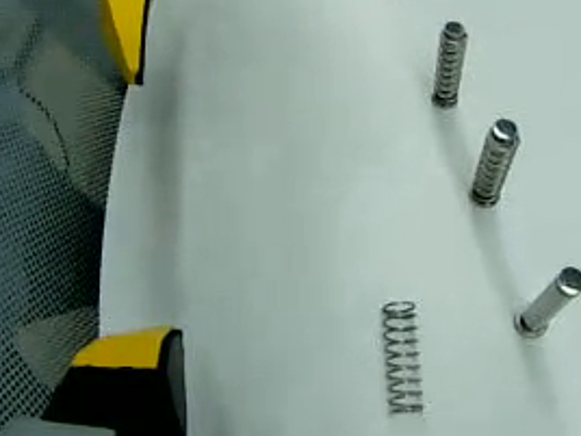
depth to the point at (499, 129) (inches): 7
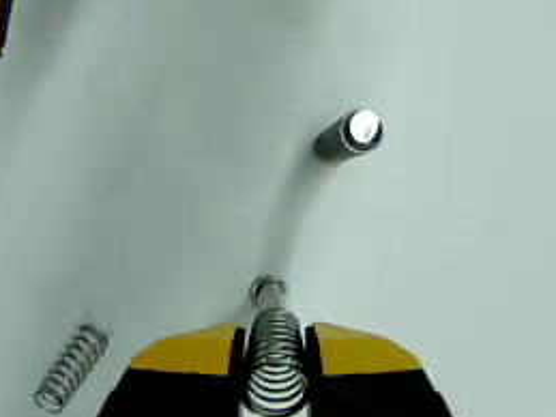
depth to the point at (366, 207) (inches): 8
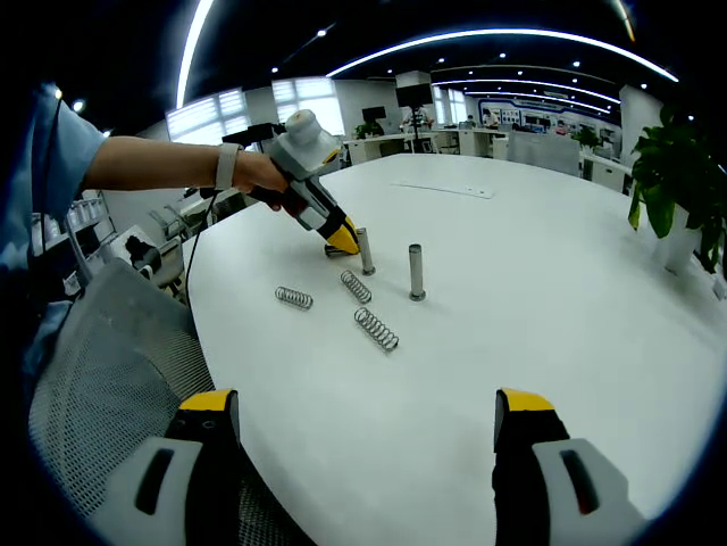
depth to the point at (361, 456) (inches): 5
